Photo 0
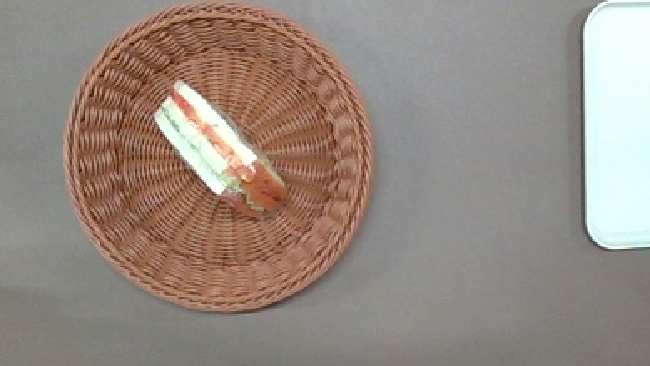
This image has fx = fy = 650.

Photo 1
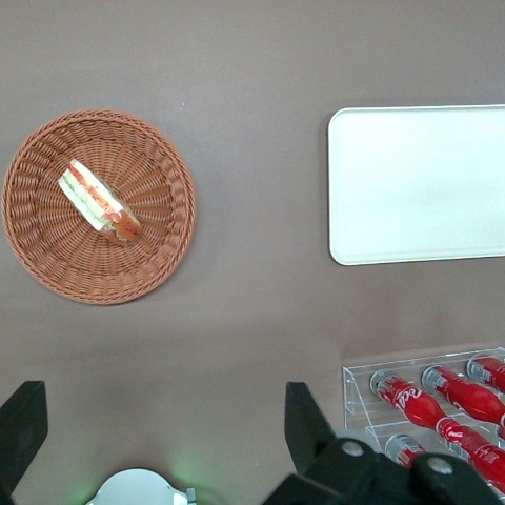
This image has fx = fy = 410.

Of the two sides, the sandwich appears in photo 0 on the left.
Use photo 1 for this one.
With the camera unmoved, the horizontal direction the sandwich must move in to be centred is right.
